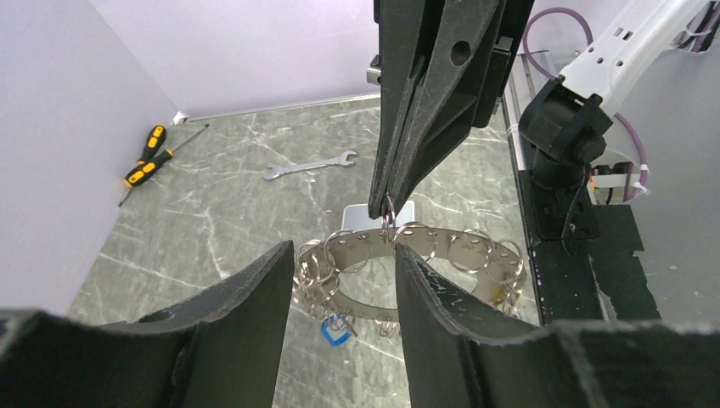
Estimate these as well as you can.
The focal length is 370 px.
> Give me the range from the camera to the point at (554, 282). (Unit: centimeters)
about 43 cm
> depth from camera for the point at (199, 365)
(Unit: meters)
about 0.06 m
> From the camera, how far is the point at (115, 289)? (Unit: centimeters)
about 59 cm
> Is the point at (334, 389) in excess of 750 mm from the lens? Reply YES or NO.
NO
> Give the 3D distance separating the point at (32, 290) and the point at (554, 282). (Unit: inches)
about 29 in
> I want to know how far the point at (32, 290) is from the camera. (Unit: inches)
about 22 in
